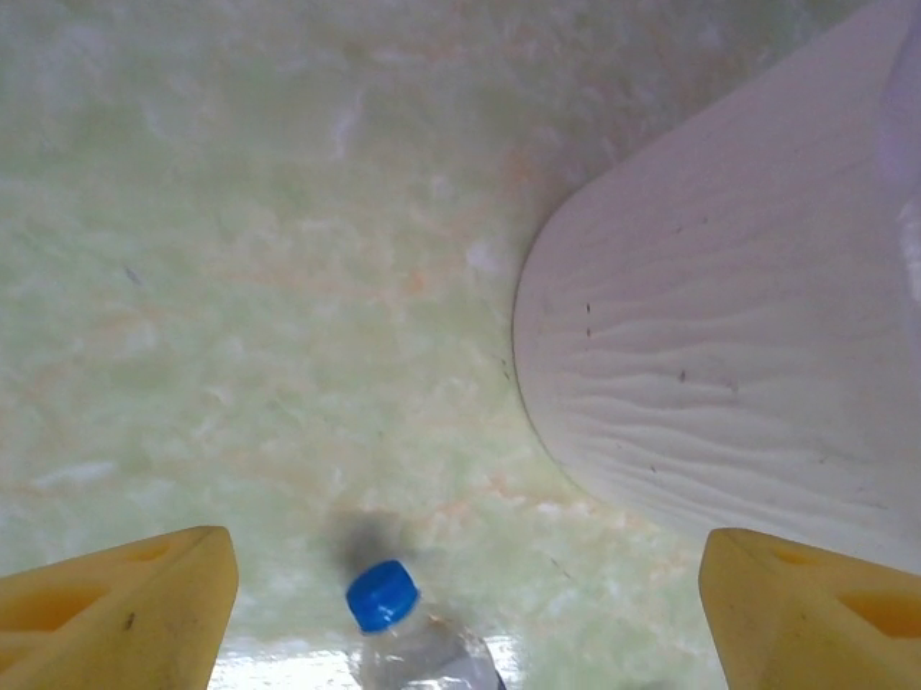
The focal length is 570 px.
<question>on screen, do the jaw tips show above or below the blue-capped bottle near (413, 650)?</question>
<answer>above</answer>
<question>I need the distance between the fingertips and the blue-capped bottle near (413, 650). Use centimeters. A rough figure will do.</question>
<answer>24</answer>
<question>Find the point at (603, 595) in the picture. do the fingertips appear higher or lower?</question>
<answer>higher</answer>
